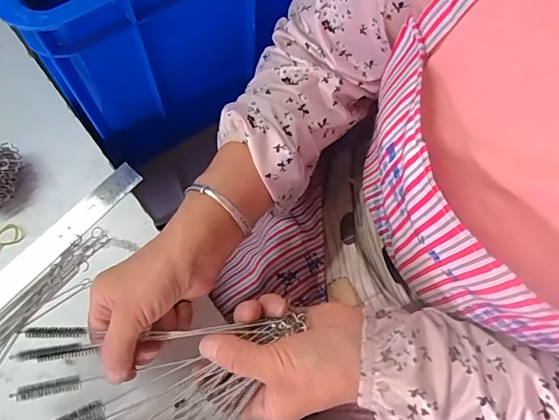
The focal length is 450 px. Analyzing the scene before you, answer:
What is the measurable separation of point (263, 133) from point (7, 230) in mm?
255

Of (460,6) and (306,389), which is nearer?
(460,6)

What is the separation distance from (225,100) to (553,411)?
395 mm

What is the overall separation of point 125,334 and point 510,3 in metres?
0.282

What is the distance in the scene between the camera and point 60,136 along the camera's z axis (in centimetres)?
42.6

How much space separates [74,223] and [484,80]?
0.344 meters

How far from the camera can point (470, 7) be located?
21.1cm

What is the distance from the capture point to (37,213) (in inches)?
15.69

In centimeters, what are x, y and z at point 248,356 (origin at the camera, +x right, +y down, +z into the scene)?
(-2.1, 9.3, 29.8)

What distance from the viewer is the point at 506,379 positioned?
11.11 inches

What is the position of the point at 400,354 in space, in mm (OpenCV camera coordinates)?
(70, 83, 280)

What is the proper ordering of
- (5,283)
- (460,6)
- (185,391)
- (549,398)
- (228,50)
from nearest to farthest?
1. (460,6)
2. (549,398)
3. (185,391)
4. (5,283)
5. (228,50)

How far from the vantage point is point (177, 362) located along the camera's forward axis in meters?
0.321

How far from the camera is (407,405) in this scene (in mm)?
278

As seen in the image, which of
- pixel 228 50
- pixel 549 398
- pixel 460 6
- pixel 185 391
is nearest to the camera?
pixel 460 6

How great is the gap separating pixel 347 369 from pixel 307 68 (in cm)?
21.3

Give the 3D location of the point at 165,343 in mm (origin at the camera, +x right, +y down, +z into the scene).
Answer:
(-82, 93, 323)

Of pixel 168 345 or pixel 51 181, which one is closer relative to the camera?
pixel 168 345

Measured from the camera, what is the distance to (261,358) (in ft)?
0.972

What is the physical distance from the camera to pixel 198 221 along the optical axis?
31.0 cm

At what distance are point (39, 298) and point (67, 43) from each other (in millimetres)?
213

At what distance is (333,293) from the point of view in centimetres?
44.5

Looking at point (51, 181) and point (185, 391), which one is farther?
point (51, 181)
